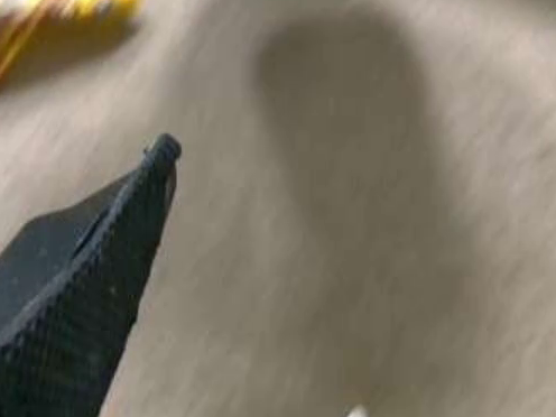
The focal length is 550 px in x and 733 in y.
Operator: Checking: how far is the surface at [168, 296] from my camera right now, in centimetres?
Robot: 37 centimetres
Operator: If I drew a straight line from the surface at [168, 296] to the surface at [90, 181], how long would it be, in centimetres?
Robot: 10 centimetres
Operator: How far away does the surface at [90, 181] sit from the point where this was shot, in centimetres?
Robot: 42 centimetres
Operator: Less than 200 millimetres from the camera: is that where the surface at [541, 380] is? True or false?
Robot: False
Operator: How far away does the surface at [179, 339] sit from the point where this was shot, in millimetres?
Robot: 360 millimetres
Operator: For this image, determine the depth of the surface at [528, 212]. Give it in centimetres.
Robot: 41 centimetres
